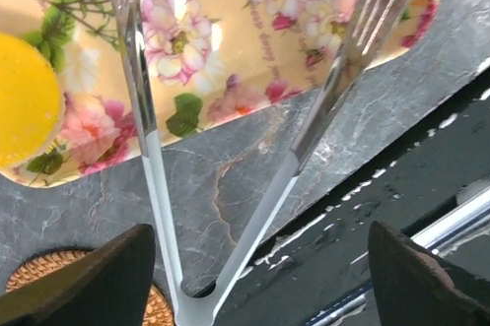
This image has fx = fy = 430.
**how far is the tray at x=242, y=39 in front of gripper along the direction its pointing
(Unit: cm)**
8.2 centimetres.

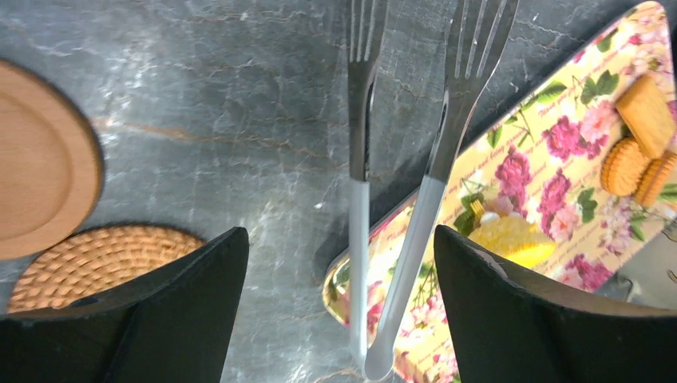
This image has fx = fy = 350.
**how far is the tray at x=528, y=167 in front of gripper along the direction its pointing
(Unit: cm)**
9.0 centimetres.

